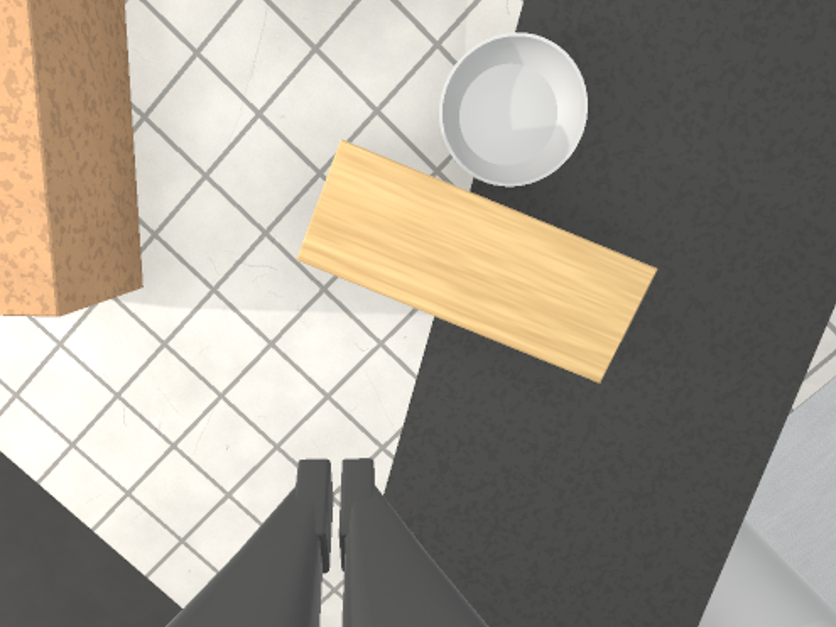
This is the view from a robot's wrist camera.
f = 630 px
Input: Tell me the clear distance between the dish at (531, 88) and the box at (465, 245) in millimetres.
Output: 8
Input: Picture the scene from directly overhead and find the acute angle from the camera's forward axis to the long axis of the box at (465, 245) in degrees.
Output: 68
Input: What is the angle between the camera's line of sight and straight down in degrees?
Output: 11
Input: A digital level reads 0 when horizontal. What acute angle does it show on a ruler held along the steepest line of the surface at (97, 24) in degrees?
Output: 90
